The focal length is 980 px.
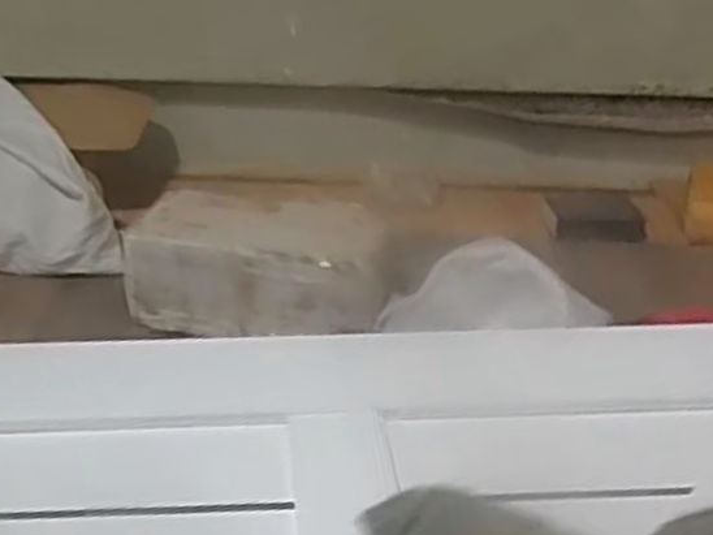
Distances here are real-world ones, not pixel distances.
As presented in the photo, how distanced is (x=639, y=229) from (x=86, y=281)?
608mm

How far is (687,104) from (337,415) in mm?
1014

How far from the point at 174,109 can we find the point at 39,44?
0.18 m

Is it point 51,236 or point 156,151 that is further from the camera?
point 156,151

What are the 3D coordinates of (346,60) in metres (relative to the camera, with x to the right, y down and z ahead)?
(-0.014, -0.254, 1.232)

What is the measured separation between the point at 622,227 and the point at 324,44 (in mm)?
423

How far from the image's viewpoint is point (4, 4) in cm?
121.2

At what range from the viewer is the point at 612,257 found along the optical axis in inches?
42.31

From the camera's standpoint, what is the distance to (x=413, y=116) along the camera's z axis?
4.118 ft

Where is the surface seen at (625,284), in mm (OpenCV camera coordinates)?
(271, 19, 1014)

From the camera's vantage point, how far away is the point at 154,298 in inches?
35.46

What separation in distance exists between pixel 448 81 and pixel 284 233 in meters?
0.46

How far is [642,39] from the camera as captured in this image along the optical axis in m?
1.23

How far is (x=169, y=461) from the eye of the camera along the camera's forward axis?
1.122 feet

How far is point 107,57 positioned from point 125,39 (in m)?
0.03

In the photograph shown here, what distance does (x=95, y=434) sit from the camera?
1.168 ft

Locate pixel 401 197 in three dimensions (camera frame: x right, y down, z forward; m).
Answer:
(0.050, -0.080, 1.141)

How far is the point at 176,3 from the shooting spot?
1222 millimetres

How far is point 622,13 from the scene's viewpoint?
1223 millimetres
